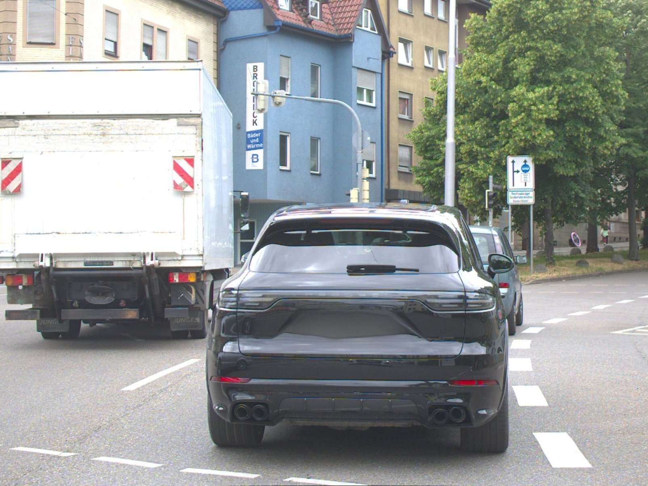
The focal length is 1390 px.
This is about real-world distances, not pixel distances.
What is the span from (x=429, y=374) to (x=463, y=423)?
0.49m

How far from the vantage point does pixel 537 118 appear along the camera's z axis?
45253 mm

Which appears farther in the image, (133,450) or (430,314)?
(133,450)

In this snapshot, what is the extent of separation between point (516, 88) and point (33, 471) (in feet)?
132

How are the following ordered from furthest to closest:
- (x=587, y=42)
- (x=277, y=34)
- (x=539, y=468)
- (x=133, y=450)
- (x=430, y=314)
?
(x=277, y=34) > (x=587, y=42) > (x=133, y=450) > (x=539, y=468) > (x=430, y=314)

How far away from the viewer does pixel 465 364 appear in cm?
812

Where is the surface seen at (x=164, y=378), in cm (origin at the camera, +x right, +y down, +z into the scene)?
(-160, 134, 1387)

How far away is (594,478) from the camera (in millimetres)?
8479

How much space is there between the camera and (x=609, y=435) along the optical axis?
399 inches

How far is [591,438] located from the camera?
10129mm

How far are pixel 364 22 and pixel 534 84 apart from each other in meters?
18.0

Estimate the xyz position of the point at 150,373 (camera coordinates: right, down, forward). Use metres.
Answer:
(-1.79, 1.33, 14.27)

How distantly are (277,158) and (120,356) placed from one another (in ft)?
140

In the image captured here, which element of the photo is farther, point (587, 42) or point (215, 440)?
point (587, 42)

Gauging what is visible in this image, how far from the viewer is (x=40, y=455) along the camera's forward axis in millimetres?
9151

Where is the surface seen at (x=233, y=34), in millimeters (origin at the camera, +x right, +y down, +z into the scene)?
(-3891, -8899, 59497)

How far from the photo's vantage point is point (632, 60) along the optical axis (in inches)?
2064

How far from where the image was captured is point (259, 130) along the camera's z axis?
194ft

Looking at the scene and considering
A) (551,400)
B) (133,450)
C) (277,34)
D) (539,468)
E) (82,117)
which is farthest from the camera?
(277,34)

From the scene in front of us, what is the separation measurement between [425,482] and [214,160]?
908 centimetres

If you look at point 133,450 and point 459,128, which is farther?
point 459,128

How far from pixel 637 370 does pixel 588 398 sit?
2.78 metres

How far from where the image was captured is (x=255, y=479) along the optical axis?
8.35m
